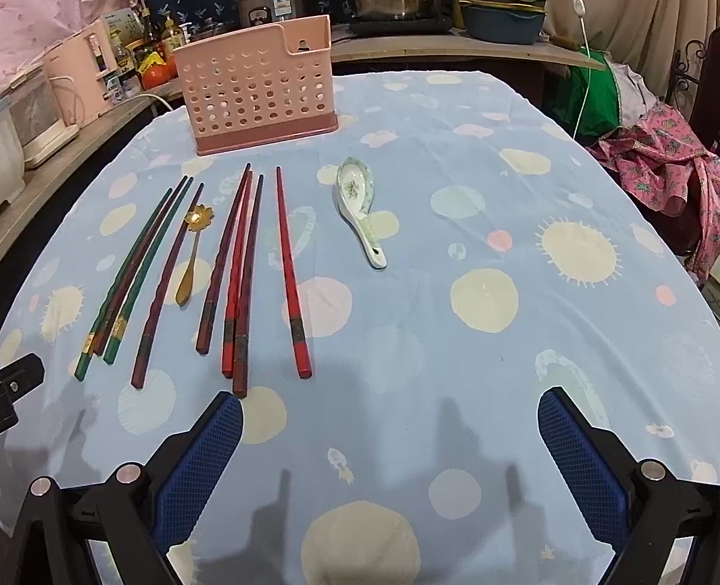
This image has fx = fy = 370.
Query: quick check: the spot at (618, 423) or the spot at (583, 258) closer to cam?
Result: The spot at (618, 423)
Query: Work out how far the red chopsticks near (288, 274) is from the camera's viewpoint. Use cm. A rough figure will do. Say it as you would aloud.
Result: Twenty-five centimetres
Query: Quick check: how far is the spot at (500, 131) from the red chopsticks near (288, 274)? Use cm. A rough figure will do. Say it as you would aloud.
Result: Thirty centimetres
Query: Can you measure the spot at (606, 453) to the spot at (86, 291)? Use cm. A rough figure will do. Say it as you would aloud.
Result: Thirty-eight centimetres
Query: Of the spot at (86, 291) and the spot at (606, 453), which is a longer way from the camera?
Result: The spot at (86, 291)
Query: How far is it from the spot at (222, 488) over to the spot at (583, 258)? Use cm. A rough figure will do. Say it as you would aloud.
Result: Twenty-eight centimetres
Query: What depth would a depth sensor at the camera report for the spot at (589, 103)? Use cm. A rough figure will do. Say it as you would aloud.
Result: Seventy-five centimetres
